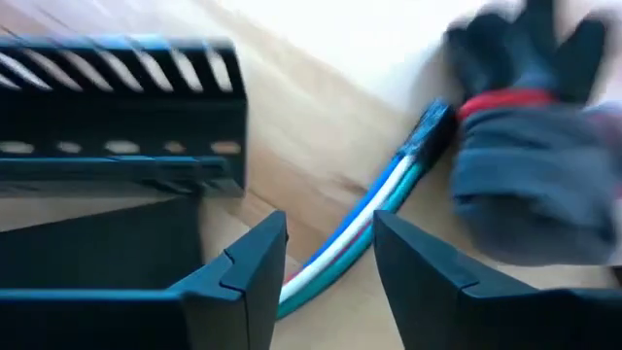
I'm trying to tell which is farther from the camera, the spot at [155, 146] or the spot at [550, 208].
=> the spot at [155, 146]
The spot at [253, 16] — depth, in centimetres?
=> ~16 centimetres
Which one is more distant from the lens: the spot at [362, 190] or the spot at [431, 286]?
=> the spot at [362, 190]
From the camera, how far is the spot at [449, 25], in centimetres?
=> ~18 centimetres
